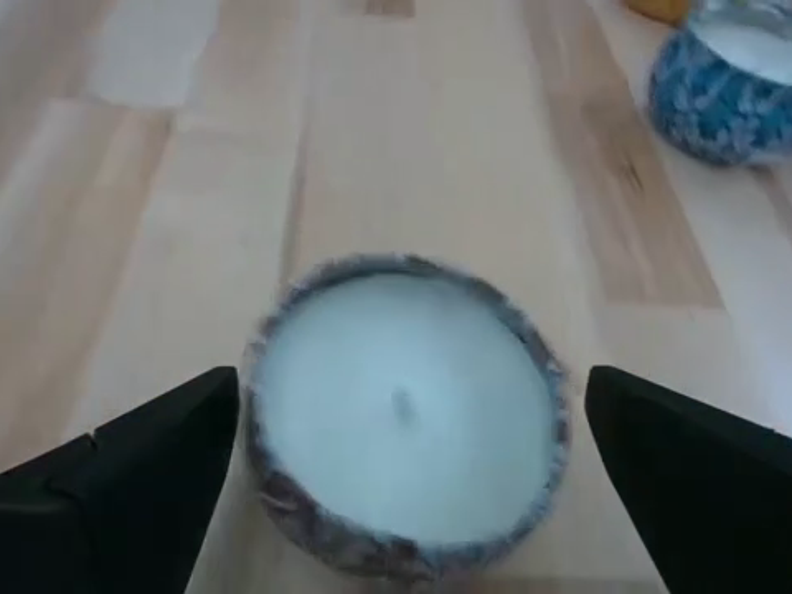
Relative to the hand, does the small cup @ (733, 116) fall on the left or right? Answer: right
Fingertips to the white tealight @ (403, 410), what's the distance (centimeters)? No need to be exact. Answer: 1
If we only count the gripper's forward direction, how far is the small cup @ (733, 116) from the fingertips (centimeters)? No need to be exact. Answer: 9
